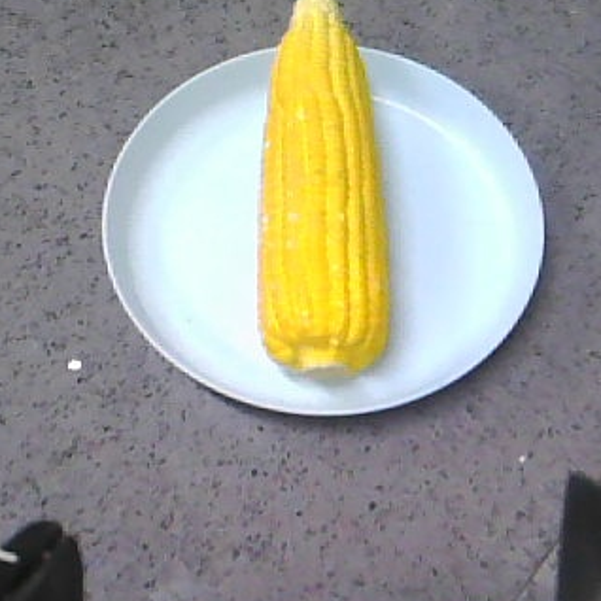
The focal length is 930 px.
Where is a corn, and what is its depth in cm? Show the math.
Pixel: (324, 250)
Endpoints: (263, 178), (378, 178)
Apparent size = 378 - 263 = 115 px
Physical size ≈ 4.6 cm
Distance from the camera = focal length · physical size / apparent size = 930 · 4.6 / 115 = 37.2 cm
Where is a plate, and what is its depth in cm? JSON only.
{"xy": [182, 199], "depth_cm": 41.1}
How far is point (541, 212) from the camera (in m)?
0.392
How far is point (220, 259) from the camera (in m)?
0.398
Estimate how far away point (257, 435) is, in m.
0.367
